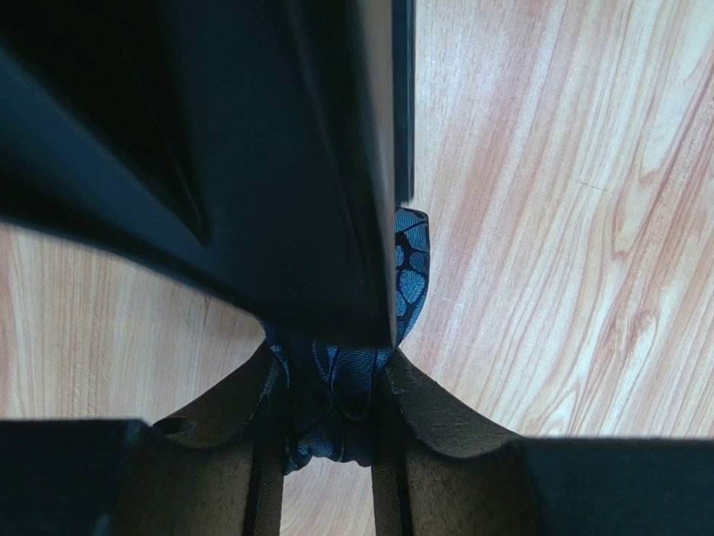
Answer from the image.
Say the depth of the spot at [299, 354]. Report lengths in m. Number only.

0.107

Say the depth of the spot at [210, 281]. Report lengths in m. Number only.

0.068

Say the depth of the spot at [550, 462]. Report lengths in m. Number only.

0.033

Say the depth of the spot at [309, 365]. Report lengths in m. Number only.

0.107

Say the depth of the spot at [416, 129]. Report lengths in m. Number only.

0.141

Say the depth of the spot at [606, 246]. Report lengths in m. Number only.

0.158

